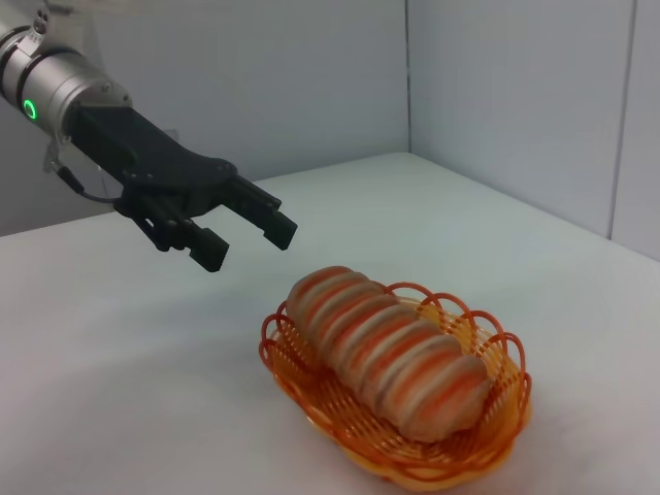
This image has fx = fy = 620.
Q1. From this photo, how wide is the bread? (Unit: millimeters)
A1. 61 mm

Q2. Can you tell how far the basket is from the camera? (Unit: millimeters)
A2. 294 mm

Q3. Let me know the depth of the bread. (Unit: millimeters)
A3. 339 mm

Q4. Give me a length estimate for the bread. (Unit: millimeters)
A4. 140 mm

